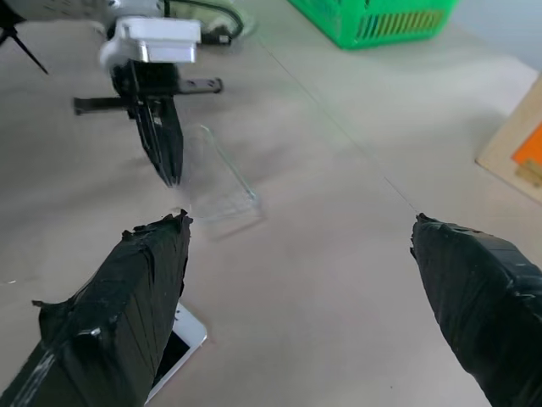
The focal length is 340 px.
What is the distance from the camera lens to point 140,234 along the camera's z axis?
0.263 ft

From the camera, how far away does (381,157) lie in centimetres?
35.0

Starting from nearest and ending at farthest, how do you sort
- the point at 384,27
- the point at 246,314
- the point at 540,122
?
the point at 246,314, the point at 540,122, the point at 384,27

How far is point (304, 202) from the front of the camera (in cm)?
30.6

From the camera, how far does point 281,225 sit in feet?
0.943

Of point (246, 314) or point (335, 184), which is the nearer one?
point (246, 314)

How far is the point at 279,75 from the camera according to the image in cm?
43.0

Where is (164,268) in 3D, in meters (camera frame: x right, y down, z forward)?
(-0.024, 0.016, 0.079)

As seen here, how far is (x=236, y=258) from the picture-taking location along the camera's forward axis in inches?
10.41

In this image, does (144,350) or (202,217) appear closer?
(144,350)

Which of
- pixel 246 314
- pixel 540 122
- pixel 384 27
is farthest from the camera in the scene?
pixel 384 27

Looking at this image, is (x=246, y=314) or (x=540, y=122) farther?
(x=540, y=122)

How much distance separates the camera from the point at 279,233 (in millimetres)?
282

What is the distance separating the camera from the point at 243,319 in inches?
9.21

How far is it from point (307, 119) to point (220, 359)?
0.266m

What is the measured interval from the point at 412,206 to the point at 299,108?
16.9cm

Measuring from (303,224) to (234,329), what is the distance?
0.349ft

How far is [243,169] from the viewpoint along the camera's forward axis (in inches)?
12.80

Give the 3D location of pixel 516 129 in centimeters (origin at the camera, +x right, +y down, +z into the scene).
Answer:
(23.5, -7.0, 31.1)

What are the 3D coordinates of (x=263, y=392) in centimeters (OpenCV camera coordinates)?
(-0.2, 11.7, 20.5)

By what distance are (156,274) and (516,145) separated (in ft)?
1.203

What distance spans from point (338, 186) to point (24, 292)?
268mm

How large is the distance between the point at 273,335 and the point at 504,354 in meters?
0.181
